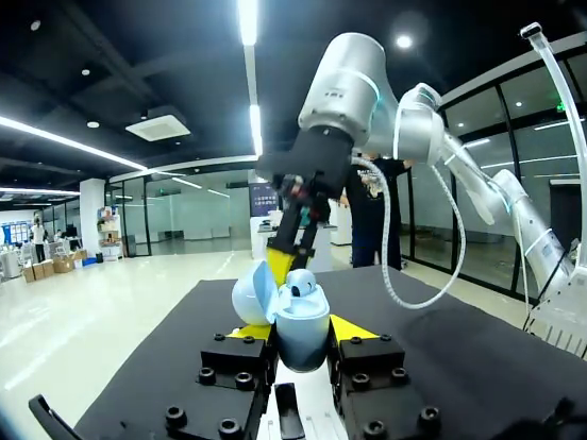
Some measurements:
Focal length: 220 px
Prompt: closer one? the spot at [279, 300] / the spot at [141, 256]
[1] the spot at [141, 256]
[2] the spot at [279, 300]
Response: [2]

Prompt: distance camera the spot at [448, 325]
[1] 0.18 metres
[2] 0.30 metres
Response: [2]

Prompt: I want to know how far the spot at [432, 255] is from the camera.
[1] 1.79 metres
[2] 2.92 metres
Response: [2]

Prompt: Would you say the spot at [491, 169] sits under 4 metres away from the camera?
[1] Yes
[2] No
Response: [1]

